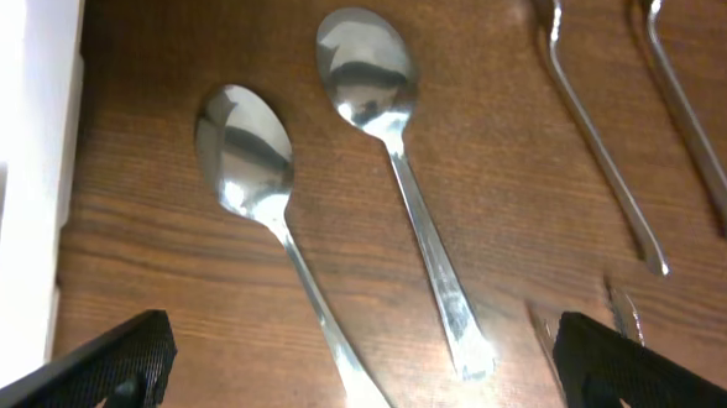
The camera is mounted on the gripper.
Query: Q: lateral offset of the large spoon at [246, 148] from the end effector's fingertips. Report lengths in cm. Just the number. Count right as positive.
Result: -5.3
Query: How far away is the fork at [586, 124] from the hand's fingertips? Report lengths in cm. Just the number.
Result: 16.5
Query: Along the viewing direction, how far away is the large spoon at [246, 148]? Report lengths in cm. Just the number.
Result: 18.6
